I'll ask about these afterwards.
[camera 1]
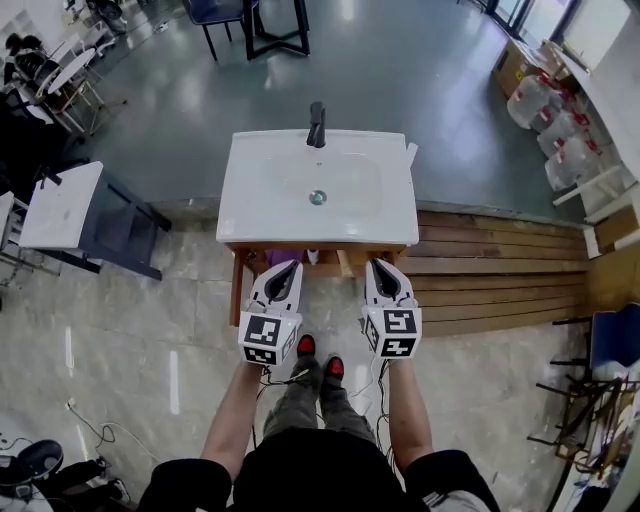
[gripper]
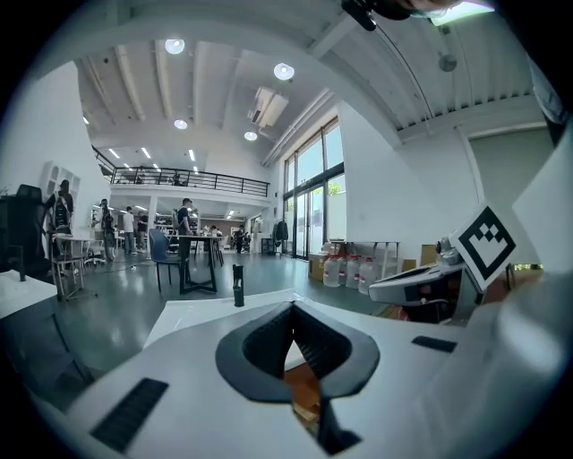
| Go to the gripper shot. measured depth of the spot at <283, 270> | 3.16 meters |
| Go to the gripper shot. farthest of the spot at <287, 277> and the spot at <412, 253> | the spot at <287, 277> |
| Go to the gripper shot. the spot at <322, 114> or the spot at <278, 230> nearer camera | the spot at <322, 114> |
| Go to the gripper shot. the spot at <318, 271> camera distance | 2.42 meters |
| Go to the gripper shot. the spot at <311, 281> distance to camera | 2.36 meters |
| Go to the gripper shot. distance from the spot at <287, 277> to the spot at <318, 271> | 0.62 meters |
